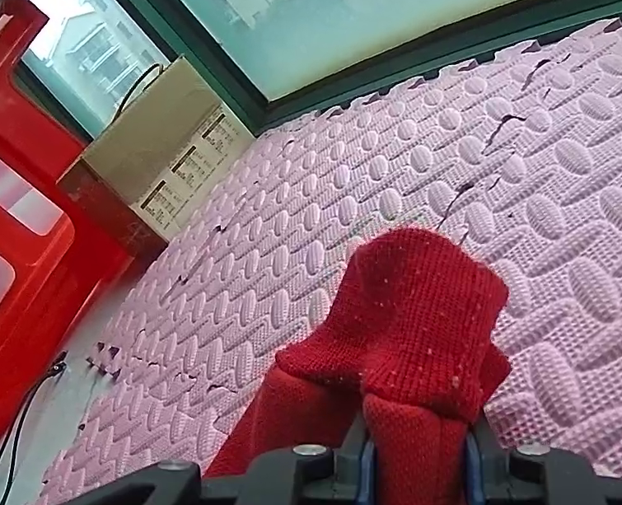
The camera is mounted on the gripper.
Along the viewing direction, how far away is the spot at pixel (331, 463)?
=> Roughly 0.097 m from the viewpoint.
Along the viewing direction, how far away is the spot at pixel (250, 172)?
=> Roughly 0.604 m from the viewpoint.
Along the viewing direction, how far away is the spot at pixel (577, 291)?
=> Roughly 0.196 m from the viewpoint.
Along the viewing direction, how far away is the spot at pixel (364, 353)?
=> Roughly 0.141 m from the viewpoint.
Along the viewing direction, how far away is the spot at pixel (130, 441)?
=> Roughly 0.363 m from the viewpoint.
Along the viewing direction, how far away is the spot at pixel (21, 324)?
=> Roughly 0.693 m from the viewpoint.
Give an estimate of the distance between the spot at pixel (250, 172) and the spot at pixel (130, 441).
=> I'd say 0.315 m.
